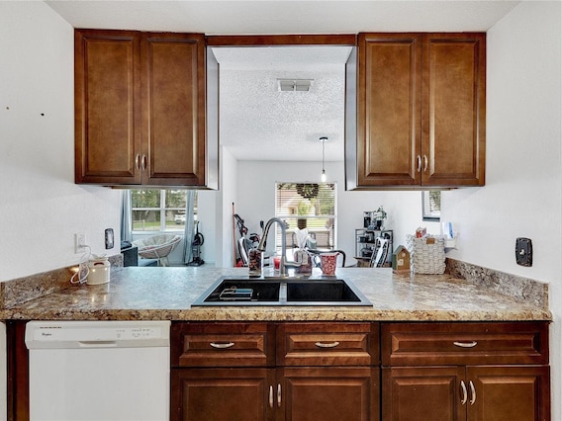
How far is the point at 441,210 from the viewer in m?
2.28

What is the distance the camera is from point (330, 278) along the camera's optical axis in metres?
1.98

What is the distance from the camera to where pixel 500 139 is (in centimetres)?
164

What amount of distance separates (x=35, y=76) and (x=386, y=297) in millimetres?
1900

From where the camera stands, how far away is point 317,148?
5690mm

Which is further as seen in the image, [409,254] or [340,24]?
[409,254]

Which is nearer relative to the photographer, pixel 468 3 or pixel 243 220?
pixel 468 3

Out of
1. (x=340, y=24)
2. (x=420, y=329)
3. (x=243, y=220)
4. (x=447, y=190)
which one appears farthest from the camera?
(x=243, y=220)

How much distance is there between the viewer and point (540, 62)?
4.61 feet

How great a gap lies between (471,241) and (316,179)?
539 centimetres

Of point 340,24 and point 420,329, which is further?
point 340,24

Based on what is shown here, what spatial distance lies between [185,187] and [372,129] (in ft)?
3.46

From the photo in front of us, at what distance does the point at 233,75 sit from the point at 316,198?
190 inches

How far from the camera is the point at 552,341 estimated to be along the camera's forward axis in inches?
53.6

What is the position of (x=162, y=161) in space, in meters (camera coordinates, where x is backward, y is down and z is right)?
(-1.81, -0.26, -0.63)

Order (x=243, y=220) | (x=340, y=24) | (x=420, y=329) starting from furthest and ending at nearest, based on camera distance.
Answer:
(x=243, y=220), (x=340, y=24), (x=420, y=329)

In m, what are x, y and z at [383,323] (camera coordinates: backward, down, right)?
(-1.39, 0.47, 0.43)

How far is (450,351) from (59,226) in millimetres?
1922

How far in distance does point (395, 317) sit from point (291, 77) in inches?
83.4

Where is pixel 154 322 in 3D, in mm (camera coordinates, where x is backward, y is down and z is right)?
(-1397, 460, -516)

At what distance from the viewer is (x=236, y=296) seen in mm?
1835

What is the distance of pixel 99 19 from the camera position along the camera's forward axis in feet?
5.64

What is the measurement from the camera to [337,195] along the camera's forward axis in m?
7.34
